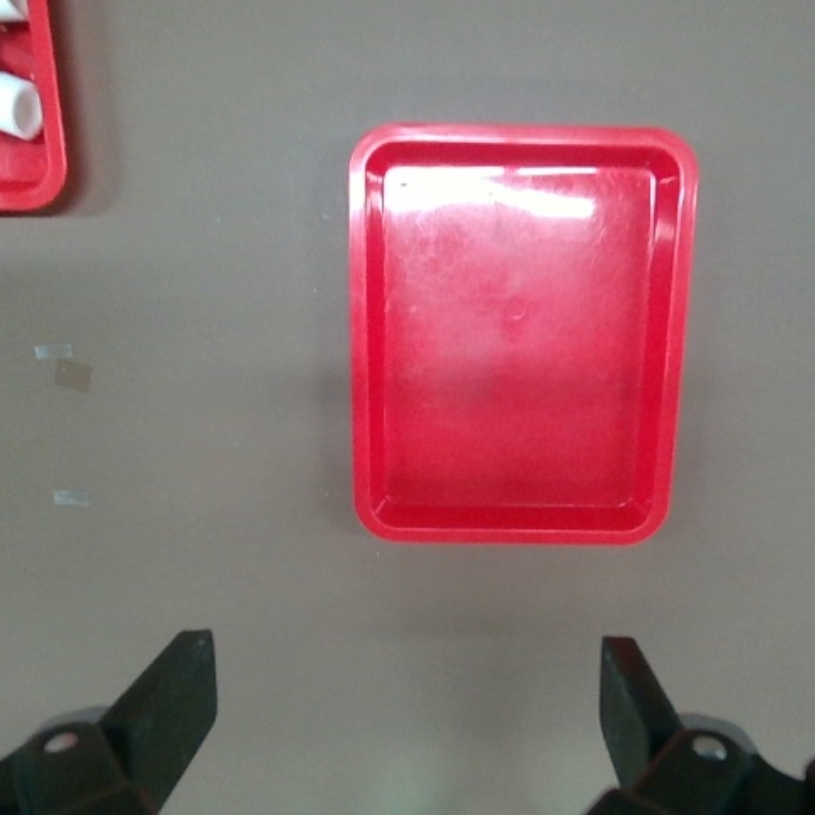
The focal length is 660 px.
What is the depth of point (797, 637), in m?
0.612
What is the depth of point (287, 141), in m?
0.516
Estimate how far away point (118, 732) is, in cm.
11.3
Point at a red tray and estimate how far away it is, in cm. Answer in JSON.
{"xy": [513, 331], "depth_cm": 54.9}
